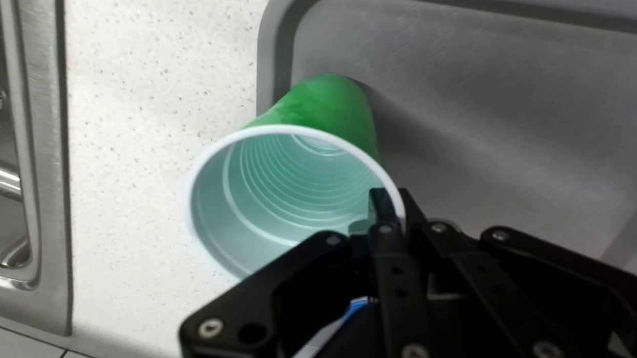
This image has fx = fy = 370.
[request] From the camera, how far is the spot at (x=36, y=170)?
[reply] ~34.1 centimetres
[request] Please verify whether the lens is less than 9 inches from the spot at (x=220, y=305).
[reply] yes
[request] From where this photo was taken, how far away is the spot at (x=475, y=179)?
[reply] ~27.9 centimetres
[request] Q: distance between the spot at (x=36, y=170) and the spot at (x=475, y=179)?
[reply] ~37.9 centimetres
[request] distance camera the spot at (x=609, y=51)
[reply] ~21.8 centimetres
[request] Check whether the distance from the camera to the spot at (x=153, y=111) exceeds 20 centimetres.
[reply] yes
